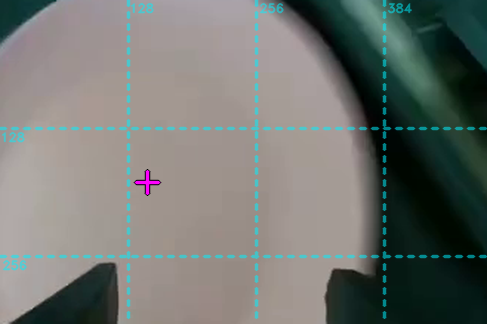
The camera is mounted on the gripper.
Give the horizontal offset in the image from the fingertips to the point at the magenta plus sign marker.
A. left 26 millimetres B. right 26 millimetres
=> A. left 26 millimetres
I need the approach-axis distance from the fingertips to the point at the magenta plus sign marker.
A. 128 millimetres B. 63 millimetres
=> A. 128 millimetres
